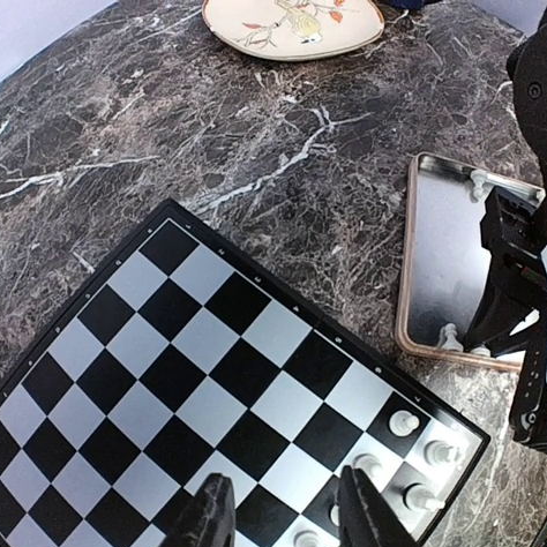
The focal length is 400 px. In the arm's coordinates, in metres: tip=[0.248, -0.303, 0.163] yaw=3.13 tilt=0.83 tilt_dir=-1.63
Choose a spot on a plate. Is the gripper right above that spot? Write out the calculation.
Plate: pixel (270, 29)
Spot straight below the gripper: (273, 462)
Offset right in the image ≈ -0.003 m
Offset up in the image ≈ 0.409 m
Image right, in the arm's axes = (cos(yaw), sin(yaw)) = (cos(3.13), sin(3.13)) = (-1.000, 0.012)
Image up, in the arm's axes = (-sin(yaw), cos(yaw)) = (-0.012, -1.000)
Move = offset right × image right + offset up × image up = -0.003 × (-1.000, 0.012) + 0.409 × (-0.012, -1.000) = (-0.002, -0.409) m
New position = tip + move = (0.248, -0.303) + (-0.002, -0.409) = (0.246, -0.712) m
Distance to move = √((-0.002)² + (-0.409)²) = 0.409 m
Lined up (within 0.02 m)? 0.409 ≥ 0.02, so no
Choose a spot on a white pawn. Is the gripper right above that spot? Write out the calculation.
White pawn: pixel (404, 421)
Spot straight below the gripper: (273, 462)
Offset right in the image ≈ 0.078 m
Offset up in the image ≈ 0.021 m
Image right, in the arm's axes = (cos(yaw), sin(yaw)) = (cos(3.13), sin(3.13)) = (-1.000, 0.012)
Image up, in the arm's axes = (-sin(yaw), cos(yaw)) = (-0.012, -1.000)
Move = offset right × image right + offset up × image up = 0.078 × (-1.000, 0.012) + 0.021 × (-0.012, -1.000) = (-0.078, -0.020) m
New position = tip + move = (0.248, -0.303) + (-0.078, -0.020) = (0.170, -0.323) m
Distance to move = √((-0.078)² + (-0.020)²) = 0.081 m
Lined up (within 0.02 m)? 0.081 ≥ 0.02, so no
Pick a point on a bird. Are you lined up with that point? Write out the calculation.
Bird: pixel (304, 23)
Spot straight below the gripper: (273, 462)
Offset right in the image ≈ 0.035 m
Offset up in the image ≈ 0.424 m
Image right, in the arm's axes = (cos(yaw), sin(yaw)) = (cos(3.13), sin(3.13)) = (-1.000, 0.012)
Image up, in the arm's axes = (-sin(yaw), cos(yaw)) = (-0.012, -1.000)
Move = offset right × image right + offset up × image up = 0.035 × (-1.000, 0.012) + 0.424 × (-0.012, -1.000) = (-0.040, -0.424) m
New position = tip + move = (0.248, -0.303) + (-0.040, -0.424) = (0.208, -0.727) m
Distance to move = √((-0.040)² + (-0.424)²) = 0.426 m
Lined up (within 0.02 m)? 0.426 ≥ 0.02, so no
